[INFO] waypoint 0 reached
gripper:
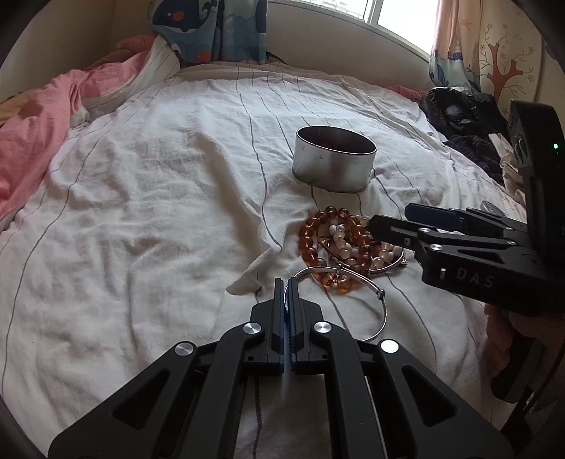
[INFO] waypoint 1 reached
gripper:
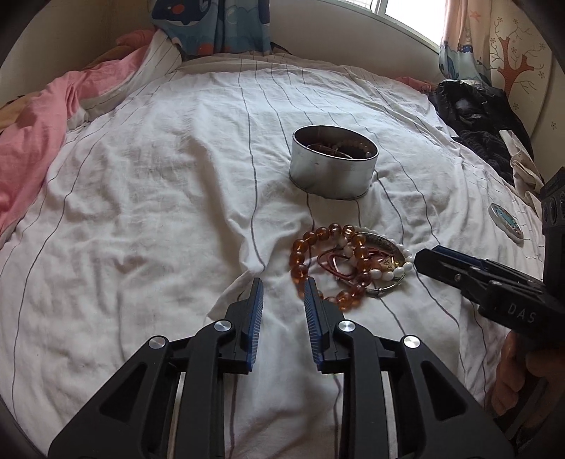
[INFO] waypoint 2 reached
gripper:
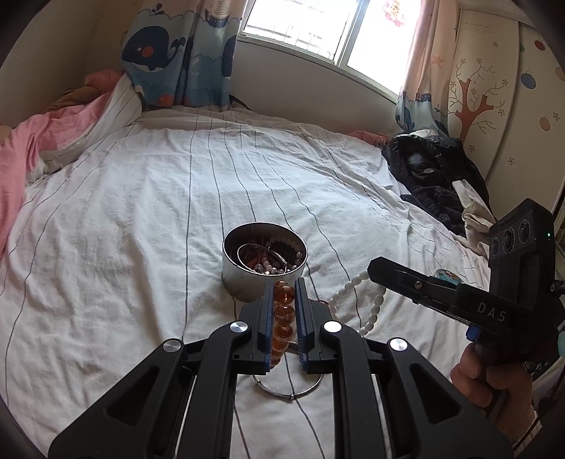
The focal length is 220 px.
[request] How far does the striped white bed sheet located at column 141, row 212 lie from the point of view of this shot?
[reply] 25.9 centimeters
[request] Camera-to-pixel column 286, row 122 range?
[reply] 91.7 centimeters
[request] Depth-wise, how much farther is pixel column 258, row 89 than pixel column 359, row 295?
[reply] 64.7 centimeters
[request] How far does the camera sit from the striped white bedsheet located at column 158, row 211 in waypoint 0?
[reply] 15.1 centimeters
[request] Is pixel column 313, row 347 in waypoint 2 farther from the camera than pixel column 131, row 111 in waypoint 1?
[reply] Nope
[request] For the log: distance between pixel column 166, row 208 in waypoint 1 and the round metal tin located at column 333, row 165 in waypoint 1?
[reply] 15.5 centimeters
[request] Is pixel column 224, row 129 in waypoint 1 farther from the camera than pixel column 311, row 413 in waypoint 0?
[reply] Yep
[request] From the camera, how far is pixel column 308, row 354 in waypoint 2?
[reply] 6.6 centimeters
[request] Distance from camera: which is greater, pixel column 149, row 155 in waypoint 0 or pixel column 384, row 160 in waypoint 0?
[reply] Pixel column 384, row 160 in waypoint 0
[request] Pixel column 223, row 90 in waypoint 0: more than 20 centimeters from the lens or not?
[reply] Yep
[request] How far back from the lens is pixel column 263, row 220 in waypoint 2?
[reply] 35.6 centimeters
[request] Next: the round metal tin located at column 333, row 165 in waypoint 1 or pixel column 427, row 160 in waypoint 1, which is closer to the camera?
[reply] The round metal tin located at column 333, row 165 in waypoint 1
